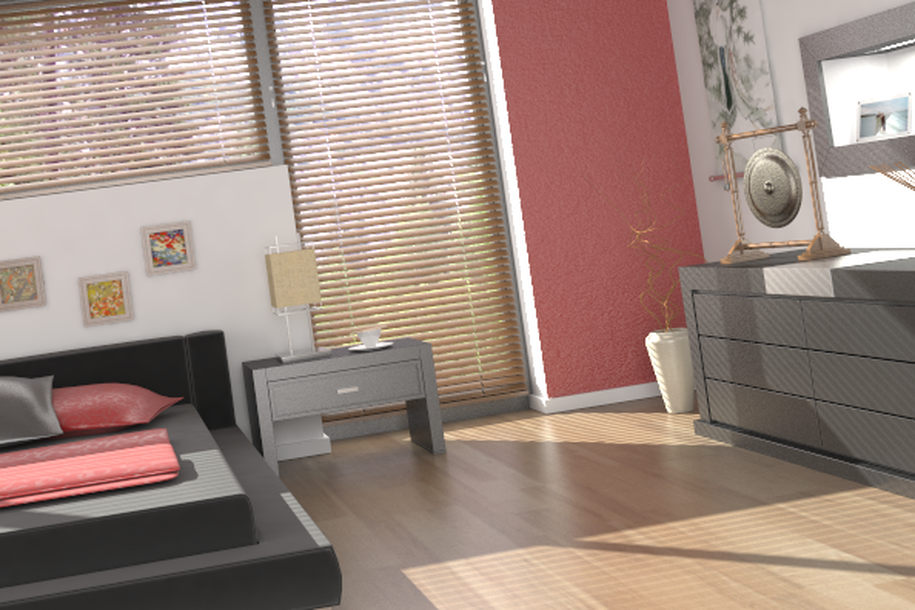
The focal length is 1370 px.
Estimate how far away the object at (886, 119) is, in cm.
472.3
